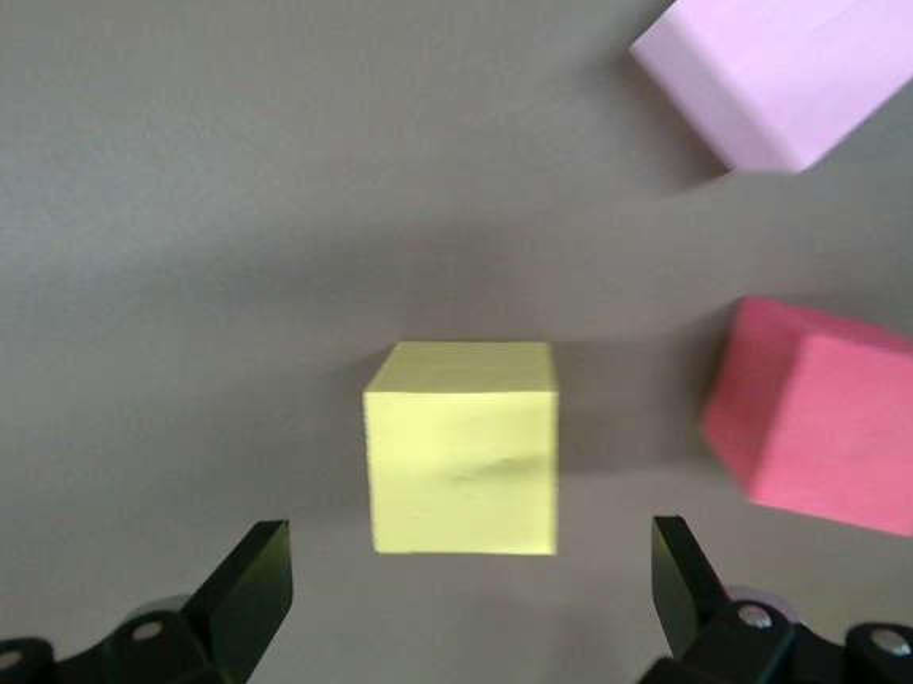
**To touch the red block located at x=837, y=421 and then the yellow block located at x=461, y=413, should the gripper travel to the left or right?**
Left

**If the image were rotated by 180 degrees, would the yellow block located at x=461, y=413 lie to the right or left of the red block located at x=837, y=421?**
Right

